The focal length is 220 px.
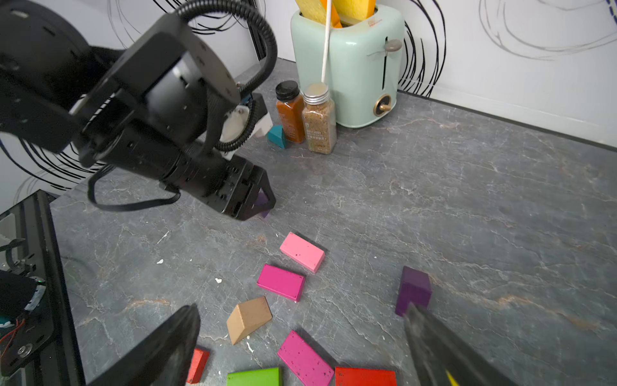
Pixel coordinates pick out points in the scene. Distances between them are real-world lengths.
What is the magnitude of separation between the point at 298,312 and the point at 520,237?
30.2 centimetres

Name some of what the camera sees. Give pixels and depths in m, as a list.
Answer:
- purple block (413, 290): 0.244 m
- black-capped jar (290, 111): 0.397 m
- silver-capped jar (318, 118): 0.362 m
- toaster (354, 66): 0.345 m

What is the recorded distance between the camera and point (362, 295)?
275 millimetres

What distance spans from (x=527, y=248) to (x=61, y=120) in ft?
1.555

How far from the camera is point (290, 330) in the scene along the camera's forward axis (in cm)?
26.8

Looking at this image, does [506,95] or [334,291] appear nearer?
[334,291]

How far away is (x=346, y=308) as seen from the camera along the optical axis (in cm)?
26.9

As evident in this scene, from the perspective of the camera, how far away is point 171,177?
207 mm

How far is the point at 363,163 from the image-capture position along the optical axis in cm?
39.6

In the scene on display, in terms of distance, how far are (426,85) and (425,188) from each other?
27.7cm

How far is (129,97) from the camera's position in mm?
158

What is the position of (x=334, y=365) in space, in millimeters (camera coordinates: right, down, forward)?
(36, 180, 240)

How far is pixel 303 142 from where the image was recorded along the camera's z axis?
0.457 m

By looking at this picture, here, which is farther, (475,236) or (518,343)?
(475,236)

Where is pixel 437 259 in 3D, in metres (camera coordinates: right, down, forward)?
(0.178, 0.082, 0.283)

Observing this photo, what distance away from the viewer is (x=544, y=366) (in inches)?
8.31

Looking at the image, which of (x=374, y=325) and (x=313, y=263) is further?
(x=313, y=263)

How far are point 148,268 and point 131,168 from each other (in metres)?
0.240
